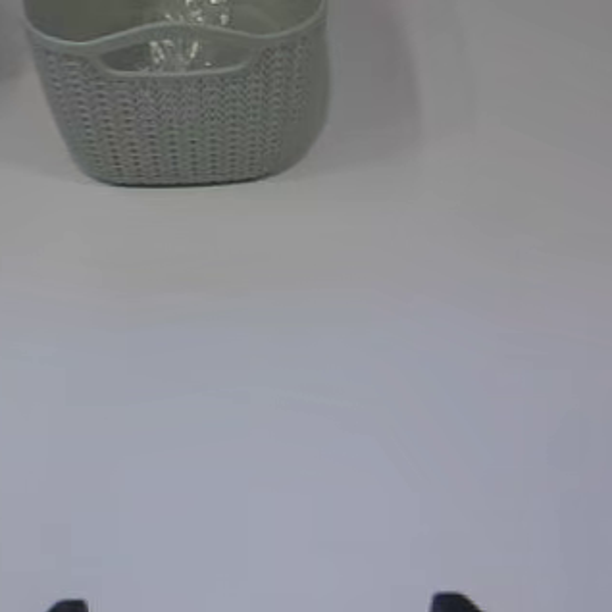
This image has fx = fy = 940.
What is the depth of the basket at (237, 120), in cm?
48.5
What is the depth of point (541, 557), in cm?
37.3
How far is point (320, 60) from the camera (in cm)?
47.6
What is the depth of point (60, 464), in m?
0.40
